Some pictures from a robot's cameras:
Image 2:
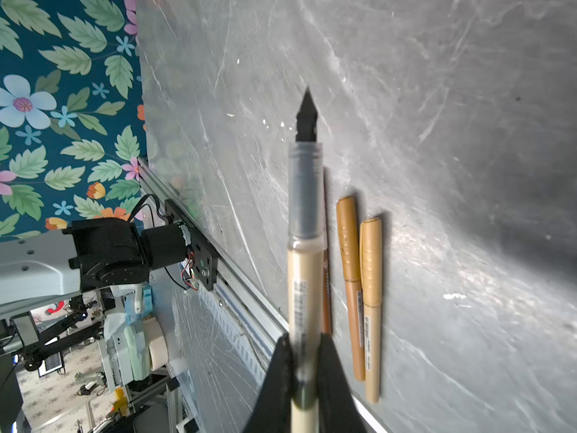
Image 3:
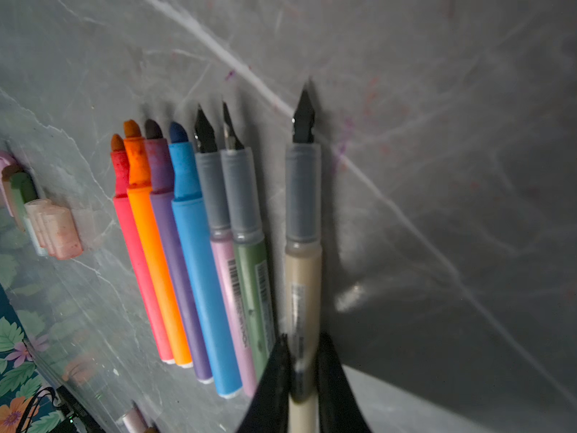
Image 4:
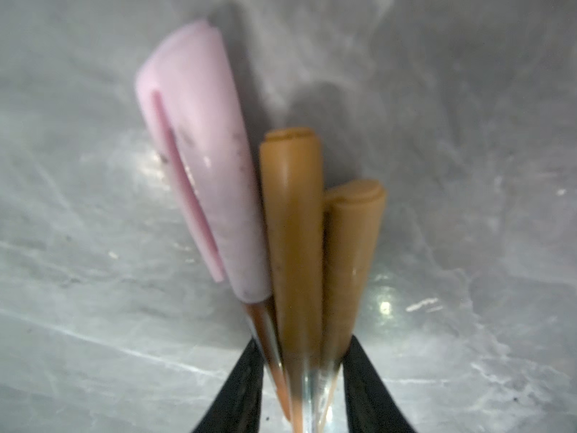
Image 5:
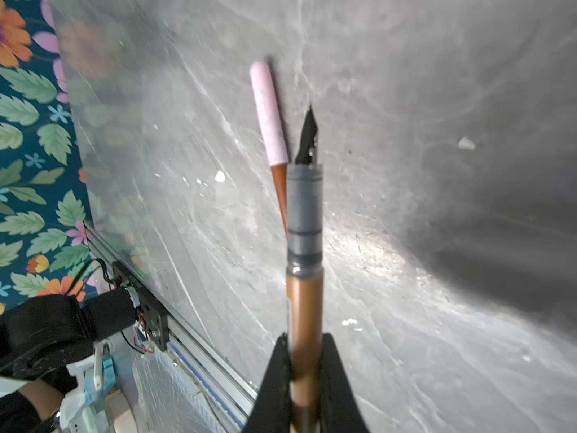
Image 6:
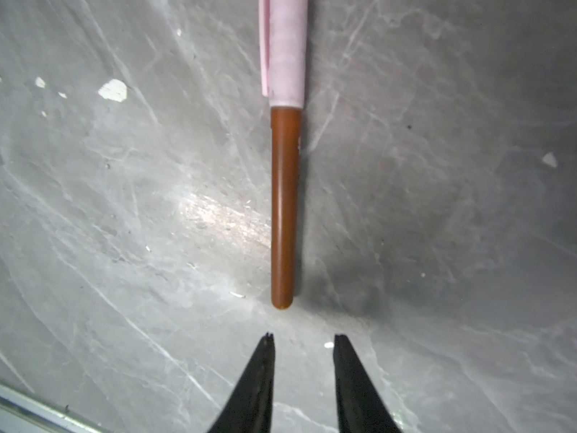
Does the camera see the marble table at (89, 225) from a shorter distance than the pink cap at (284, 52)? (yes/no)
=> no
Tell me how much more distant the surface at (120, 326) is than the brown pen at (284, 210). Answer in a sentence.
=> The range offset of the surface at (120, 326) beyond the brown pen at (284, 210) is 4.5 cm.
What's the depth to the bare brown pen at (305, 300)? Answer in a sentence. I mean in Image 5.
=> The estimated depth of the bare brown pen at (305, 300) from the camera is 7.1 cm.
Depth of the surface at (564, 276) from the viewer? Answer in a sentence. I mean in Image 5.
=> By my estimate, the surface at (564, 276) is 8.4 cm from the camera.
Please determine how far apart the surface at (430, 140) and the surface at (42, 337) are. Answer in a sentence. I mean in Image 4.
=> The segment joining the surface at (430, 140) and the surface at (42, 337) has a length of 13.9 cm.
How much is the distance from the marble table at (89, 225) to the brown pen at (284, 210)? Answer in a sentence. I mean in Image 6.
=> The vector from the marble table at (89, 225) to the brown pen at (284, 210) has a length of 10.4 cm.
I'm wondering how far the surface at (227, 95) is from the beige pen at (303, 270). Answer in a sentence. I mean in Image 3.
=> The distance separating the beige pen at (303, 270) and the surface at (227, 95) is roughly 6.1 cm.
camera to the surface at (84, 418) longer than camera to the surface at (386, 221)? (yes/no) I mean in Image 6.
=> yes
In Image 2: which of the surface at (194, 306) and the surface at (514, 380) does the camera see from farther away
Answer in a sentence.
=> Between the surface at (194, 306) and the surface at (514, 380), the object deeper in the scene is the surface at (194, 306).
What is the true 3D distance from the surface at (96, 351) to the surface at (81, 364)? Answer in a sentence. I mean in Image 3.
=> Measured point to point, the surface at (96, 351) and the surface at (81, 364) are 10.6 cm apart.
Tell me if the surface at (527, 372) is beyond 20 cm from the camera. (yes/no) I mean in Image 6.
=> no
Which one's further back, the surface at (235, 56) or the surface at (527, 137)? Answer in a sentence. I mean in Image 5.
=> Between the surface at (235, 56) and the surface at (527, 137), the more distant from the lens is the surface at (235, 56).
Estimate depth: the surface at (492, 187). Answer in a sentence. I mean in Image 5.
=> The surface at (492, 187) has a depth from the camera of 9.3 cm.
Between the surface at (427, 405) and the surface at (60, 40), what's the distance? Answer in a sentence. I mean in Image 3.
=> The distance from the surface at (427, 405) to the surface at (60, 40) is 22.3 cm.
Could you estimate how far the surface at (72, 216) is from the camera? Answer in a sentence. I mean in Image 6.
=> In camera coordinates, the surface at (72, 216) has a depth of 12.9 cm.
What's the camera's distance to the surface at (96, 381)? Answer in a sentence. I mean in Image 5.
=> Relative to the camera, the surface at (96, 381) sits at a depth of 68.3 cm.
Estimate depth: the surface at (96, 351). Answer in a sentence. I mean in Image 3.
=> The camera is separated from the surface at (96, 351) by 29.9 cm.
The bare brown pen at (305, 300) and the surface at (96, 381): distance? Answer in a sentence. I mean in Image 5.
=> The segment joining the bare brown pen at (305, 300) and the surface at (96, 381) has a length of 88.5 cm.
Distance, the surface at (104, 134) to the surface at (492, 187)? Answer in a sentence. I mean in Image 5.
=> The surface at (492, 187) lies at a distance from the surface at (104, 134) of about 48.8 cm.
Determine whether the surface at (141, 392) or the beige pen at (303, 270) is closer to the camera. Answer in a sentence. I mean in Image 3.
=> Between the surface at (141, 392) and the beige pen at (303, 270), the one that comes first in depth is the beige pen at (303, 270).
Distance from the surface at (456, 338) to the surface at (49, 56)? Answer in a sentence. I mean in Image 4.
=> The surface at (49, 56) and the surface at (456, 338) sit about 15.0 cm from each other.
